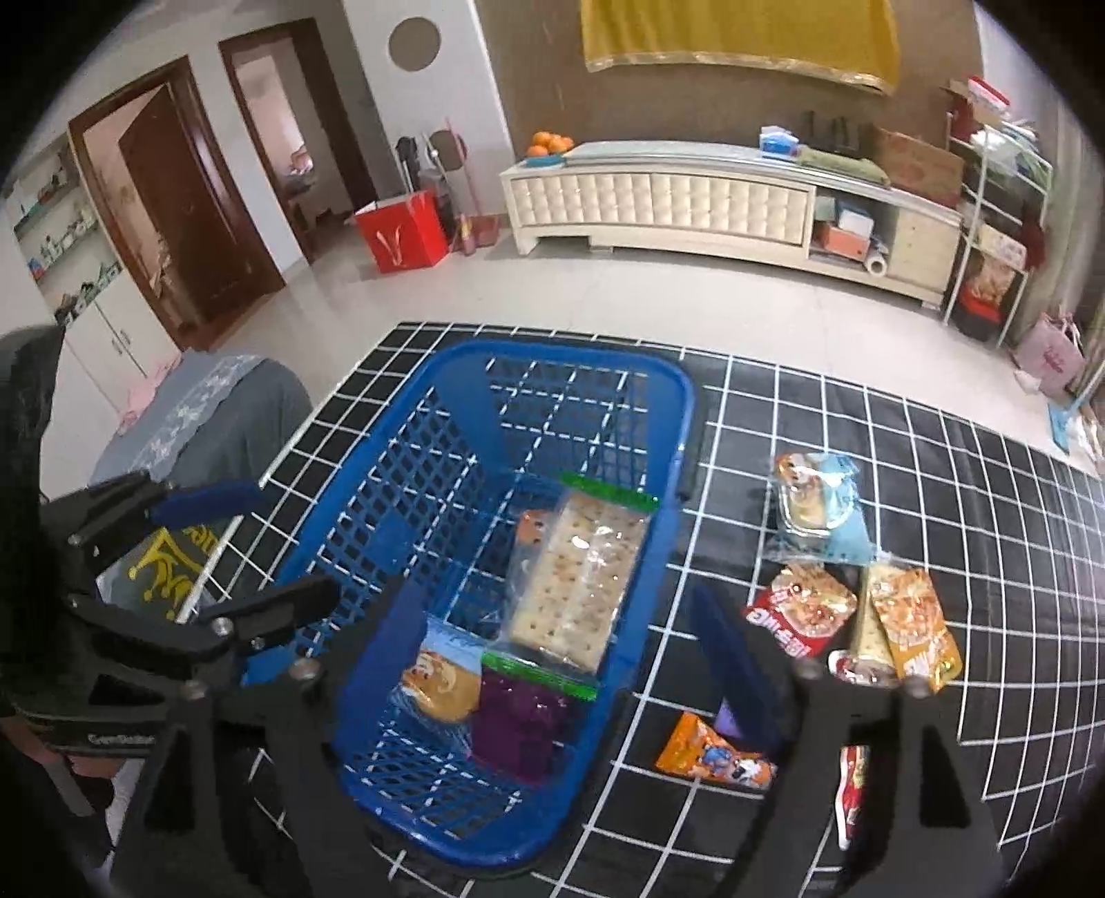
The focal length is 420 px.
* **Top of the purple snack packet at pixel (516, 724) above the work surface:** 37 mm
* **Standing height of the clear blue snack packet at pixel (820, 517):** 38 mm
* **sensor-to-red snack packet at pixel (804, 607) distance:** 246 mm
